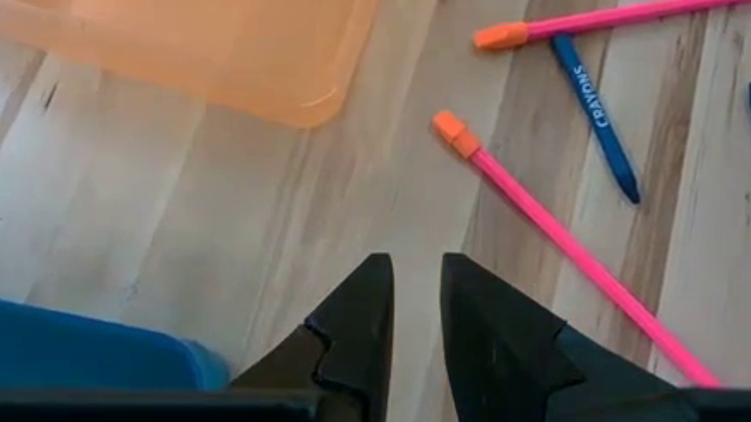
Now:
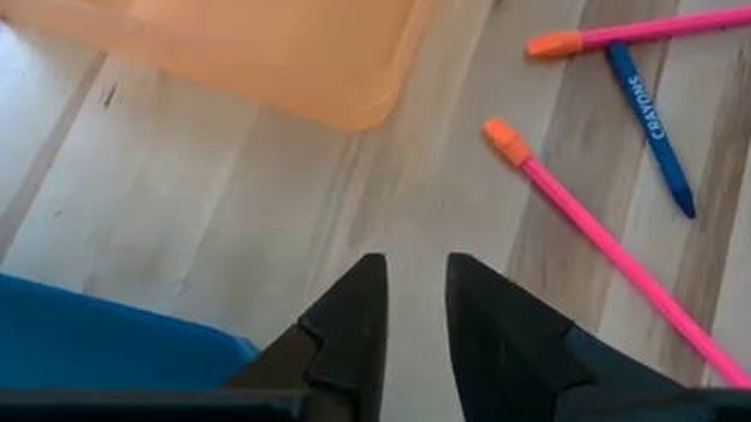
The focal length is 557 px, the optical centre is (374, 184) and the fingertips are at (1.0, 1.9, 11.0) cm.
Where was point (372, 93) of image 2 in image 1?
[321, 88]
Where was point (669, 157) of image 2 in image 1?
[613, 145]
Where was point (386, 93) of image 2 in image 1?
[334, 88]
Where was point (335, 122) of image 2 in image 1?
[284, 119]
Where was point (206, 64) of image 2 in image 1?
[149, 63]
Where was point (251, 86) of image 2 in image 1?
[196, 84]
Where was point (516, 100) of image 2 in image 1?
[464, 92]
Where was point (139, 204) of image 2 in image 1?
[83, 209]
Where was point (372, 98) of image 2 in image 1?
[321, 94]
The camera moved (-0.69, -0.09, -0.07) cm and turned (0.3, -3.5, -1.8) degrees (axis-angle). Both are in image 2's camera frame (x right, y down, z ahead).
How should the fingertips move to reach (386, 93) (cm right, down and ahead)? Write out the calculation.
In image 1: (334, 88)
Lens distortion: small
Corrected for the turn = (334, 88) rotated by (-0.3, 3.5, 1.8) degrees = (371, 91)
Parallax in x = 371 - 386 = -15 px
Pixels from centre = 371 - 374 = -3 px
Depth = (focal length * move right - pixels from centre * move ahead) / parallax = (557 * (-0.69) - (-3) * (-0.07)) / (-15) = (-384.33 - 0.21) / (-15) = -384.54 / (-15) = 25.6 cm
Right of the camera = (x - centre x) * depth / focal length = (386 - 374) * 25.6 / 557 = 0.6 cm
Down from the camera = (y - centre y) * depth / focal length = (93 - 184) * 25.6 / 557 = -4.2 cm
From the fingertips = (right, down, depth) - fingertips = (0.6, -4.2, 25.6) - (1.0, 1.9, 11.0) = (-0.4, -6.1, 14.6) cm
Between the fingers? no
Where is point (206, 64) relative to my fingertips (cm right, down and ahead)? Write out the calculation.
In image 1: (149, 63)
Lens distortion: small, but there's too little parallax to triangulate reliably
Depth by eye ~ 25.5 cm
Right of the camera = (x - centre x) * depth / focal length = (206 - 374) * 25.5 / 557 = -7.7 cm
Down from the camera = (y - centre y) * depth / focal length = (64 - 184) * 25.5 / 557 = -5.5 cm
From the fingertips = (right, down, depth) - fingertips = (-7.7, -5.5, 25.5) - (1.0, 1.9, 11.0) = (-8.7, -7.4, 14.5) cm
Between the fingers? no
